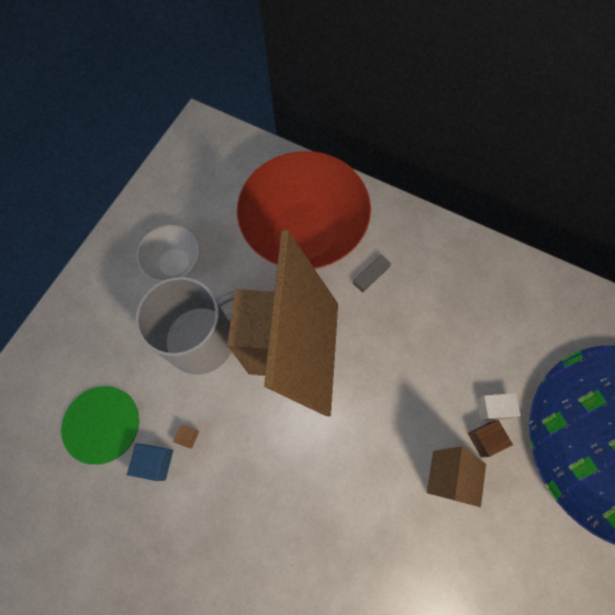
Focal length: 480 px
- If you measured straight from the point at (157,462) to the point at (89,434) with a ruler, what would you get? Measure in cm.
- 11 centimeters
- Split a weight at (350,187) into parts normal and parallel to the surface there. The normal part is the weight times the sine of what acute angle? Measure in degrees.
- 31°
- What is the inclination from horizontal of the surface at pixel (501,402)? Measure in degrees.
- 0°
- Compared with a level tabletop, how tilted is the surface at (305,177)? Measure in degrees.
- 55°
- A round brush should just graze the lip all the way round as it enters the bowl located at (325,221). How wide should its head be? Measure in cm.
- 16 centimeters
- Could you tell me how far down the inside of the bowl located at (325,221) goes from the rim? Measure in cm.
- 6 centimeters
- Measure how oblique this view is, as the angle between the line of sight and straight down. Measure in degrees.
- 19°
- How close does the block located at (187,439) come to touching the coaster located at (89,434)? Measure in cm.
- 5 centimeters
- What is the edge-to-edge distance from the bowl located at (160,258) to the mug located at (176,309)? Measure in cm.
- 3 centimeters
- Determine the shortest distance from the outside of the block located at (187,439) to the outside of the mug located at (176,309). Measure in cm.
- 6 centimeters
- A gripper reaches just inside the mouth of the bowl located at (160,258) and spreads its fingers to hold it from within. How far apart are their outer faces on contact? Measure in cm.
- 8 centimeters
